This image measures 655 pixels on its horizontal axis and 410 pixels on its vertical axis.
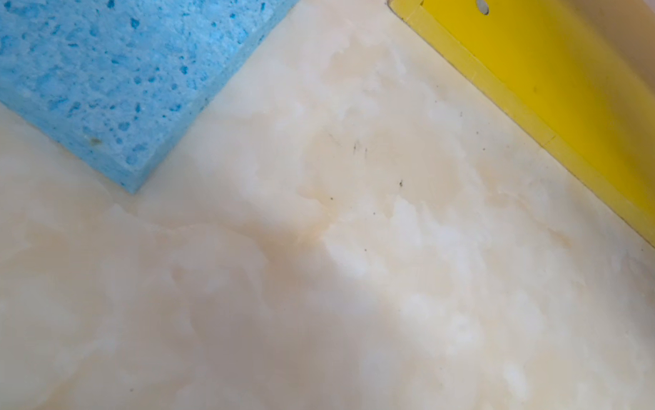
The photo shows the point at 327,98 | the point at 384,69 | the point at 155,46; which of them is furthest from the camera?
the point at 384,69

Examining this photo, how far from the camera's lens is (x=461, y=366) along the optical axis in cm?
18.8

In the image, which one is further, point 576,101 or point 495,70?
point 576,101

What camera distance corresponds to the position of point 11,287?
13.8 cm

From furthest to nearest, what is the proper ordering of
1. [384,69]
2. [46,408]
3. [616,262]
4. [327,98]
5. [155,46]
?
1. [616,262]
2. [384,69]
3. [327,98]
4. [155,46]
5. [46,408]

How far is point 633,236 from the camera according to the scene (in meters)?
0.277

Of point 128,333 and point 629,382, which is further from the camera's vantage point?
point 629,382

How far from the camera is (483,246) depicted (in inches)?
8.58

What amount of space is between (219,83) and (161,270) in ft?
0.218

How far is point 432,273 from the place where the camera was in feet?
0.653

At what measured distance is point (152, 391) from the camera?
141 mm

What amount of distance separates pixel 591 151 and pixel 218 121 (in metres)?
0.210

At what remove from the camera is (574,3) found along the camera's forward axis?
315 millimetres

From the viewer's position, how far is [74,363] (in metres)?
0.137

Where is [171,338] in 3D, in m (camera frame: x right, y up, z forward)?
(-0.046, -0.038, 0.149)

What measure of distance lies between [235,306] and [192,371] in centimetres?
2.3

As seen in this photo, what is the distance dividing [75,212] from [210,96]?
57mm

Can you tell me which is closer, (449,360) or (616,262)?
(449,360)

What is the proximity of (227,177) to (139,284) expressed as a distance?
45 mm

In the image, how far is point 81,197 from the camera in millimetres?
155

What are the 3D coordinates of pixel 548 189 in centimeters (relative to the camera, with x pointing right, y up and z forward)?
(12.4, 0.8, 25.5)

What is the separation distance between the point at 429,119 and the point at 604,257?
0.132 metres

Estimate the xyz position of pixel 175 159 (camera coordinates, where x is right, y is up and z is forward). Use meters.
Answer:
(-0.049, 0.013, 0.171)
